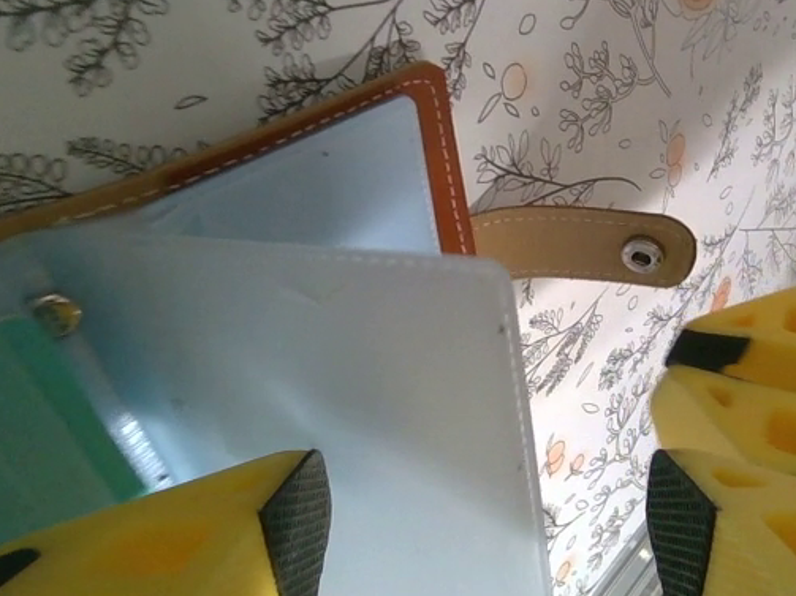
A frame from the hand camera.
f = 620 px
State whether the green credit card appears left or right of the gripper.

Left

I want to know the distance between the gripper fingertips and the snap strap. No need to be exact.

7 cm

